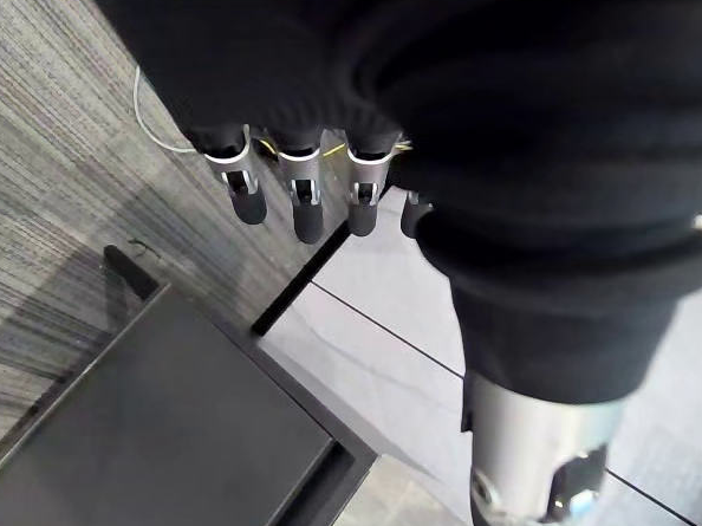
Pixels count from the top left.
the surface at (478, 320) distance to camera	6.4 centimeters
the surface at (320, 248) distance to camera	105.7 centimeters
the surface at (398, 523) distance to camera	26.8 centimeters
